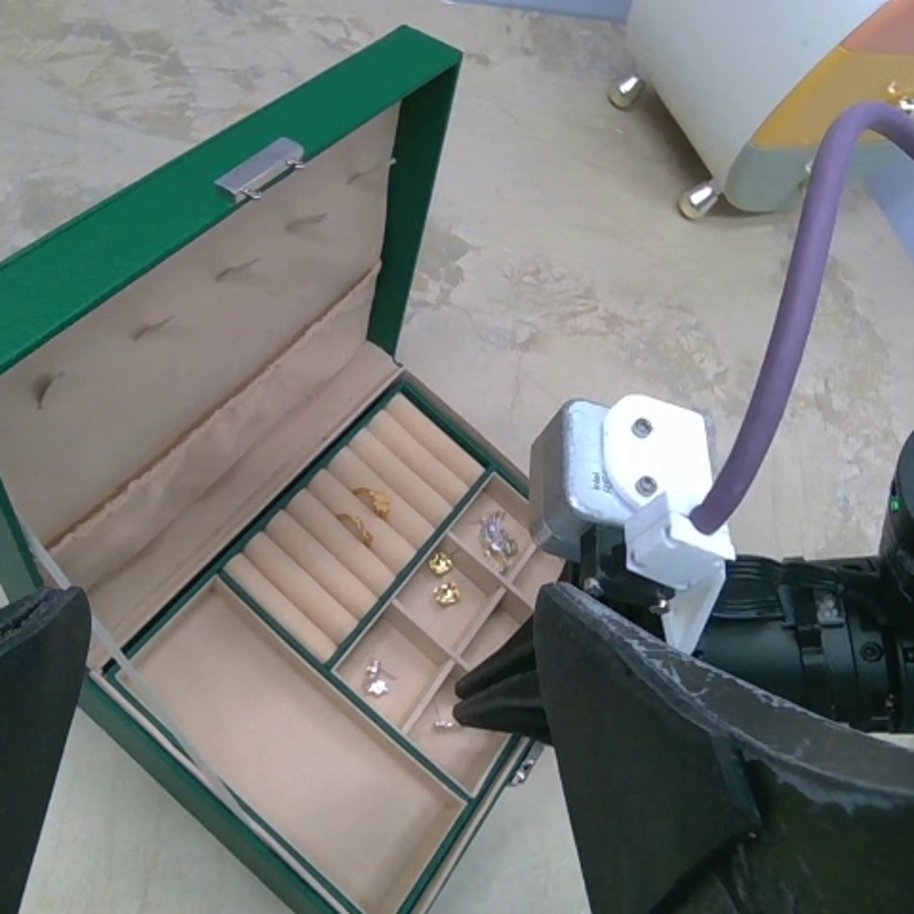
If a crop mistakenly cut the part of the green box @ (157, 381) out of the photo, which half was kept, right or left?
right
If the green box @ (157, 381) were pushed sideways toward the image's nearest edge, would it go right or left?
left
